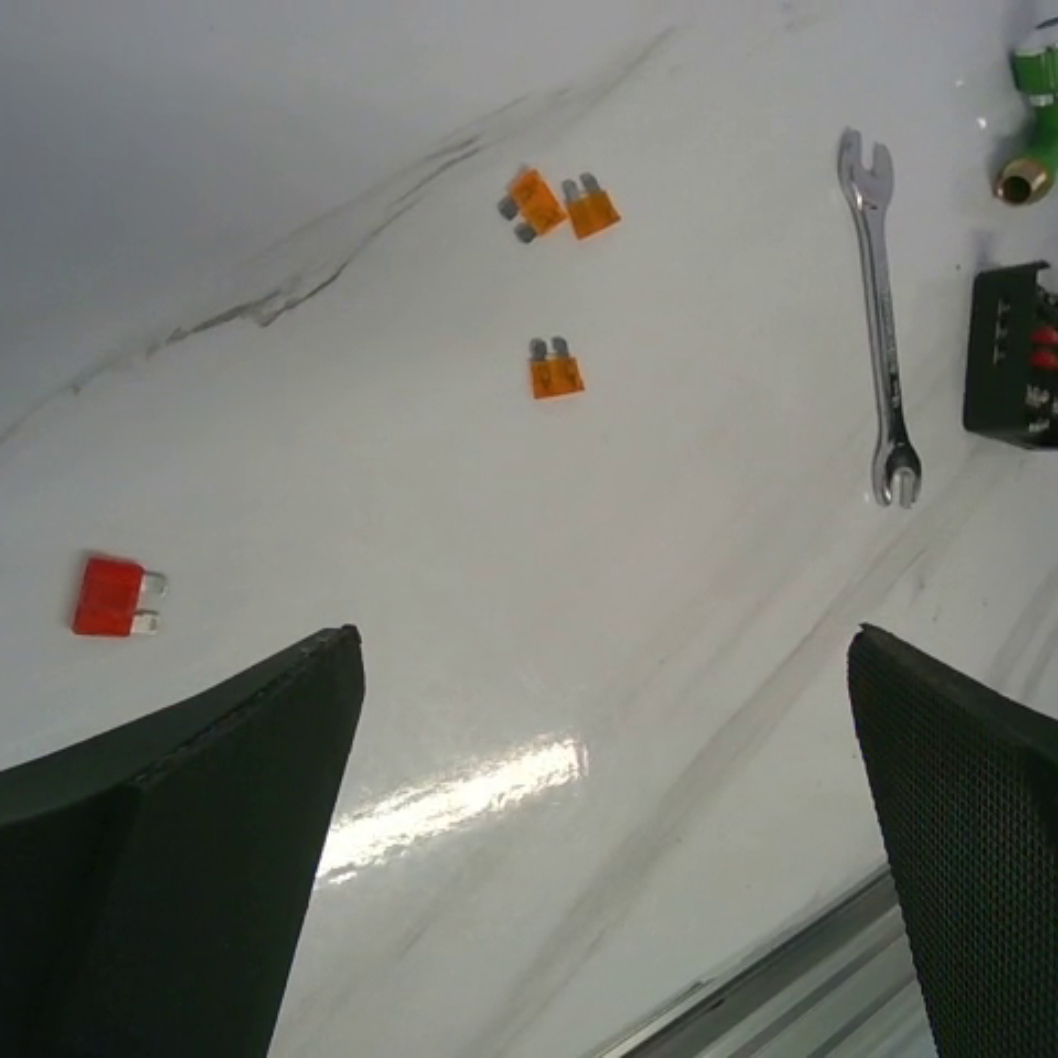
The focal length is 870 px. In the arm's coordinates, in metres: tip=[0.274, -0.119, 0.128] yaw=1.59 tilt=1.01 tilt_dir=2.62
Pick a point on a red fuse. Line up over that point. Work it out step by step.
Red fuse: at (115, 585)
Where the gripper would land: (307, 575)
Offset right in the picture ≈ -0.049 m
Offset up in the picture ≈ 0.001 m
Picture right, in the arm's axes = (cos(yaw), sin(yaw)) = (cos(1.59), sin(1.59)) = (-0.019, 1.000)
Picture up, in the arm's axes = (-sin(yaw), cos(yaw)) = (-1.000, -0.019)
Move = offset right × picture right + offset up × picture up = -0.049 × (-0.019, 1.000) + 0.001 × (-1.000, -0.019) = (0.000, -0.049) m
Goal = tip + move = (0.274, -0.119) + (0.000, -0.049) = (0.274, -0.168) m
Length of the move = √(0.000² + (-0.049)²) = 0.049 m
Lined up before the move (within 0.02 m)? 0.049 ≥ 0.02, so no
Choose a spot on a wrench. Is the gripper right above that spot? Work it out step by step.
Wrench: at (865, 188)
Where the gripper would land: (307, 575)
Offset right in the picture ≈ 0.257 m
Offset up in the picture ≈ 0.158 m
Picture right, in the arm's axes = (cos(yaw), sin(yaw)) = (cos(1.59), sin(1.59)) = (-0.019, 1.000)
Picture up, in the arm's axes = (-sin(yaw), cos(yaw)) = (-1.000, -0.019)
Move = offset right × picture right + offset up × picture up = 0.257 × (-0.019, 1.000) + 0.158 × (-1.000, -0.019) = (-0.163, 0.254) m
Goal = tip + move = (0.274, -0.119) + (-0.163, 0.254) = (0.111, 0.135) m
Length of the move = √((-0.163)² + 0.254²) = 0.302 m
Lined up (within 0.02 m)? 0.302 ≥ 0.02, so no
